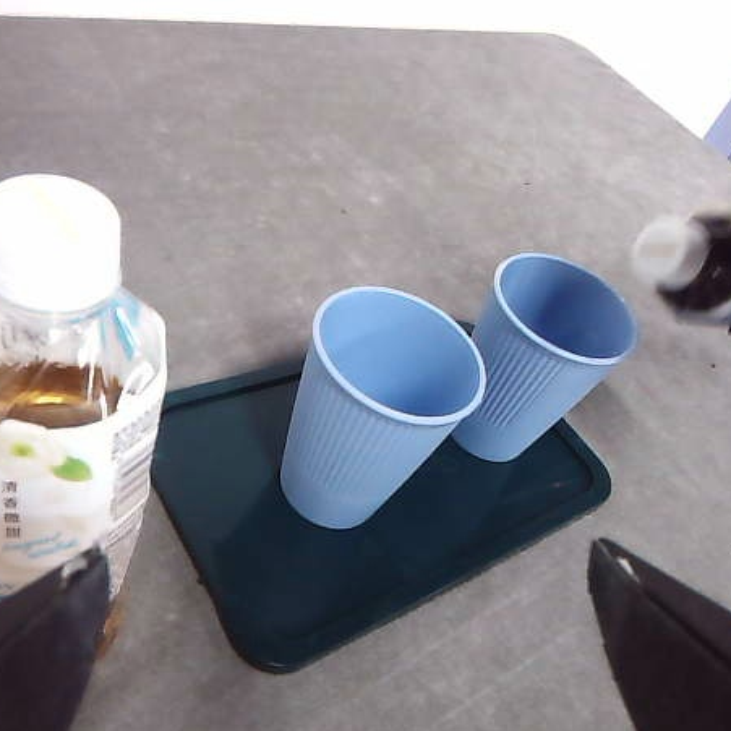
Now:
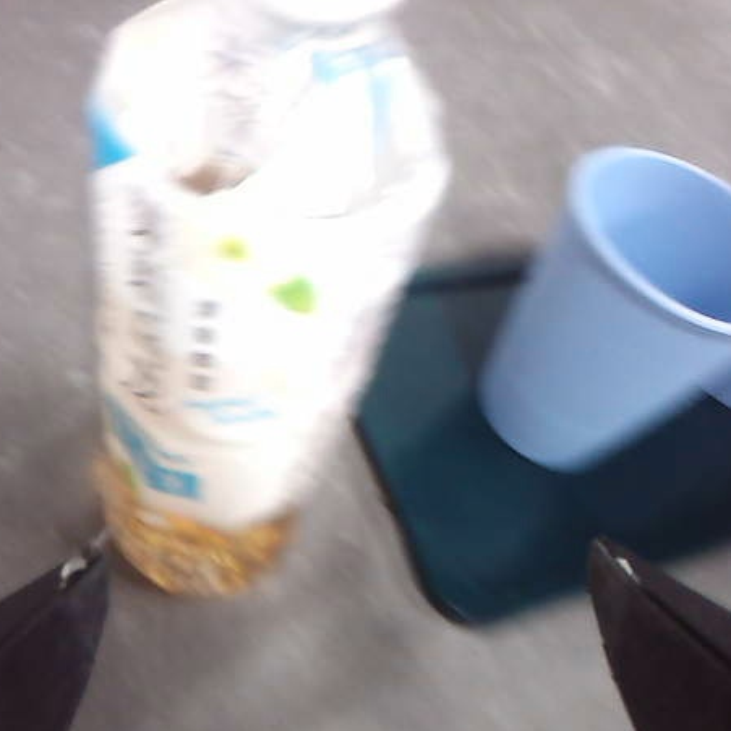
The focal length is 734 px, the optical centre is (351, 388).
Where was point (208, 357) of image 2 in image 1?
[16, 516]
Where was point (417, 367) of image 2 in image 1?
[225, 463]
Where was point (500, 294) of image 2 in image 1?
[291, 389]
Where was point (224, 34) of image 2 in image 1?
[0, 325]
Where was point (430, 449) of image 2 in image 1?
[239, 532]
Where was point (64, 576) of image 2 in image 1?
on the gripper
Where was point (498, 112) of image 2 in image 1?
[286, 231]
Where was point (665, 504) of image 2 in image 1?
[432, 548]
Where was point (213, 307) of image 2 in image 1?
[14, 484]
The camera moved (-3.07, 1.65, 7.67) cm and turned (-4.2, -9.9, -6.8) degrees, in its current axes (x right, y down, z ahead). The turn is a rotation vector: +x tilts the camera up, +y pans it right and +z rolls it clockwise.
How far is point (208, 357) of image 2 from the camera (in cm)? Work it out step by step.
Match in image 1: (16, 516)
Lens distortion: small
With the camera's turn undone = (16, 516) rotated by (4.2, 9.9, 6.8) degrees = (153, 425)
Shift in y = 425 − 357 = 68 px
Pixels from centre = 425 − 388 = 37 px
Depth = (focal length × move down − pixels from centre × move ahead) ÷ shift = (734 × 1.65 − 37 × 7.67) ÷ 68 = (1211.1 − 283.79) ÷ 68 = 927.31 ÷ 68 = 13.6 cm
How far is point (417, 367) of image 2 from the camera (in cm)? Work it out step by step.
Match in image 1: (225, 463)
Lens distortion: small
With the camera's turn undone = (225, 463) rotated by (4.2, 9.9, 6.8) degrees = (348, 401)
Shift in x = 348 − 417 = -69 px
Pixels from centre = 348 − 351 = -3 px
Depth = (focal length × move right − pixels from centre × move ahead) ÷ shift = (734 × (-3.07) − (-3) × 7.67) ÷ (-69) = (-2253.38 − (-23.01)) ÷ (-69) = -2230.37 ÷ (-69) = 32.3 cm
